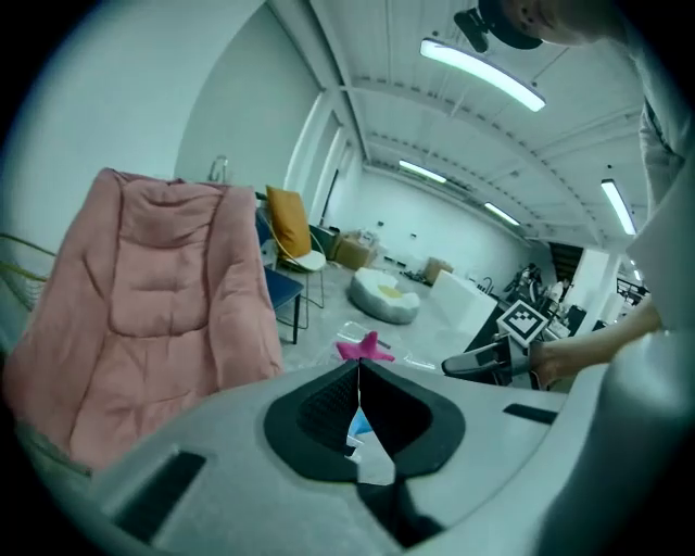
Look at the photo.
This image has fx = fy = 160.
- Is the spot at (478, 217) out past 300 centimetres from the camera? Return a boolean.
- true
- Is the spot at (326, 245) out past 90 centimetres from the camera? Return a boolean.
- true
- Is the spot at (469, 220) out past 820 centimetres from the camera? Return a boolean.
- false
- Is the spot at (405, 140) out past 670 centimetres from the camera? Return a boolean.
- false
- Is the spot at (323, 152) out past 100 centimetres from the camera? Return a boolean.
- true
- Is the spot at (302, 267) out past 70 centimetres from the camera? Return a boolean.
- true
